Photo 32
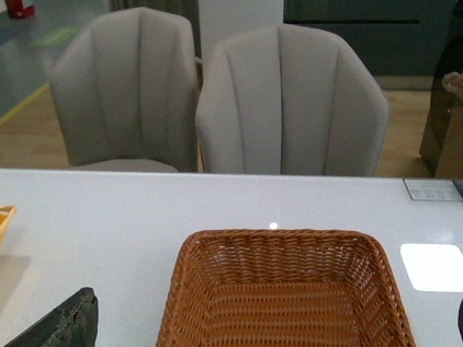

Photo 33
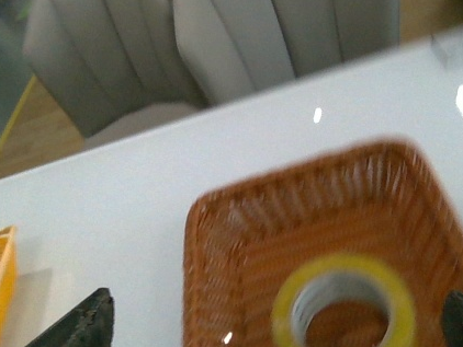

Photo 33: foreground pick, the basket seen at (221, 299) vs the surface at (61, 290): The basket seen at (221, 299).
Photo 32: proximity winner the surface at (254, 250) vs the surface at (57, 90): The surface at (254, 250).
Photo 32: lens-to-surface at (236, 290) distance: 536 mm.
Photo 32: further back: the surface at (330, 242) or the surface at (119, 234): The surface at (119, 234).
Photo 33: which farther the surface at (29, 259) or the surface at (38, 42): The surface at (38, 42).
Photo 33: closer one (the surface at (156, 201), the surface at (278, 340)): The surface at (278, 340).
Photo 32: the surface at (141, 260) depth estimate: 614 mm.
